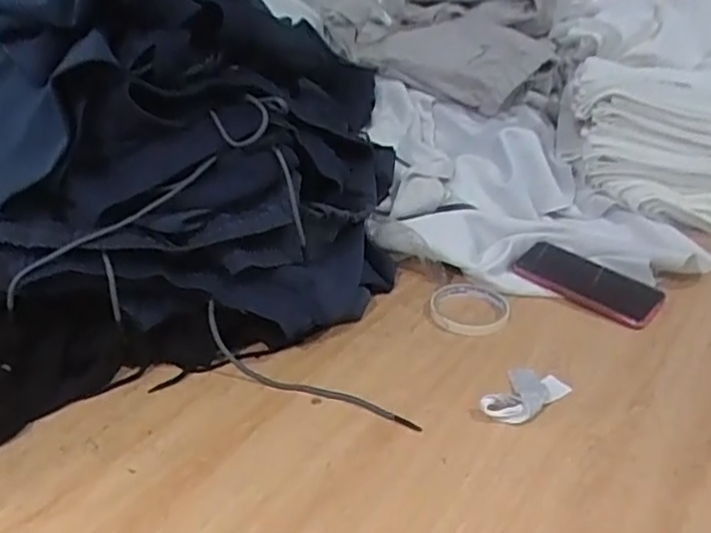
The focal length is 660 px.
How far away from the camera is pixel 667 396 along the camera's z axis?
0.652m

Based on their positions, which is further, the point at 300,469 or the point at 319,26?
the point at 319,26

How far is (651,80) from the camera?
1016 millimetres

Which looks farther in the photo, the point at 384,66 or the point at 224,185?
the point at 384,66

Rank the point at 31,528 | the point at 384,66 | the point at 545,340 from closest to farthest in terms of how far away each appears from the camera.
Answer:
1. the point at 31,528
2. the point at 545,340
3. the point at 384,66

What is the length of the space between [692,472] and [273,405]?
0.369 m

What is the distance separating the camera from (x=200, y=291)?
63.5 centimetres

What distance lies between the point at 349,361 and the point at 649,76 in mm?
678

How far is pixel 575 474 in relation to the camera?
570mm

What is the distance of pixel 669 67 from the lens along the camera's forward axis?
1.056 meters

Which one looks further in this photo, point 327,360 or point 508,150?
point 508,150

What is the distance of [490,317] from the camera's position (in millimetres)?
773

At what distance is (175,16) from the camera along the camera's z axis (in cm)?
62.4

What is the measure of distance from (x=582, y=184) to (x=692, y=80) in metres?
0.256

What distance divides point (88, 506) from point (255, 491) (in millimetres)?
134

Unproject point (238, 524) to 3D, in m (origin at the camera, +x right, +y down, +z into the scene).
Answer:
(-0.091, 0.201, 0.507)

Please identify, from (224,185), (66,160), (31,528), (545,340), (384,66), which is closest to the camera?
(31,528)

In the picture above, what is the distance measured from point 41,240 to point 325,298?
292mm

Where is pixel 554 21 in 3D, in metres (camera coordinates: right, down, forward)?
(0.341, -0.423, 1.161)

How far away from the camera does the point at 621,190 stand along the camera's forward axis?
3.081ft

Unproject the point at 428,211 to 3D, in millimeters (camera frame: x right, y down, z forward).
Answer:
(95, -71, 865)

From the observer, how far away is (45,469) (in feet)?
1.790

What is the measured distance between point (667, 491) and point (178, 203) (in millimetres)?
497
